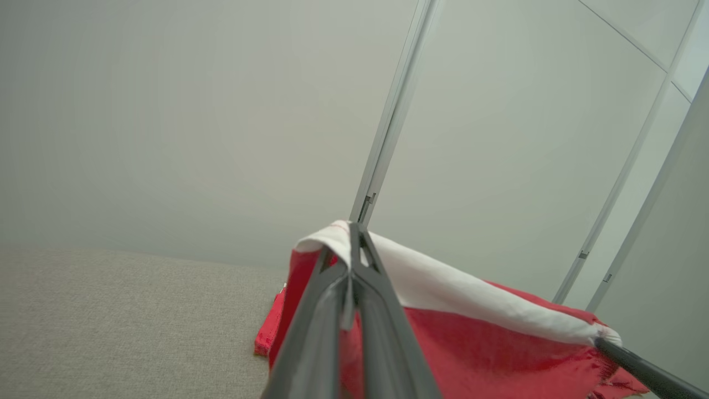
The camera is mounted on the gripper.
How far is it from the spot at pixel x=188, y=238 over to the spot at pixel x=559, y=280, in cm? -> 115.4
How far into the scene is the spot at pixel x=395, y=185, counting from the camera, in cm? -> 70.4
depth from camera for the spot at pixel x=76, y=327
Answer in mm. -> 255
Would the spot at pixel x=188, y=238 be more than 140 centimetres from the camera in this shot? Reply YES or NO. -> NO
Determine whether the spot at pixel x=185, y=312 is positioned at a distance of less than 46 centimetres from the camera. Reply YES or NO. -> YES
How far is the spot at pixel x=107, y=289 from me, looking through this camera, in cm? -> 32.2
